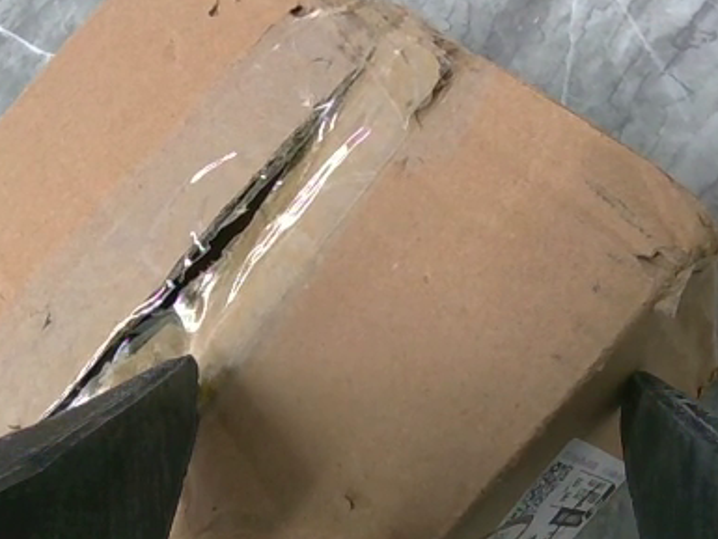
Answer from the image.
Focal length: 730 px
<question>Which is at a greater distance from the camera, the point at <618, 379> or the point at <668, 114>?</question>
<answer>the point at <668, 114></answer>
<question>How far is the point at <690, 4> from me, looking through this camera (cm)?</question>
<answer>~23.7 centimeters</answer>
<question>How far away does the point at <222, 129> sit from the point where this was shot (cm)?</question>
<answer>~17.1 centimeters</answer>
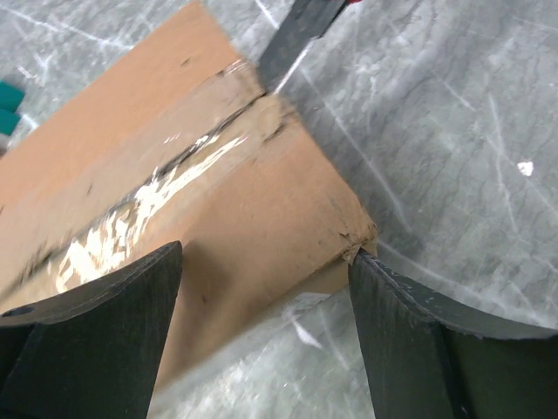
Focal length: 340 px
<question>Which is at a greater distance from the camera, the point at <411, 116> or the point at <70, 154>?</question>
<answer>the point at <411, 116></answer>
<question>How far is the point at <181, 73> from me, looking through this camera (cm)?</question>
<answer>~17.1 centimeters</answer>
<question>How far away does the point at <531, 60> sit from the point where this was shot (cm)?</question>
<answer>~22.7 centimeters</answer>
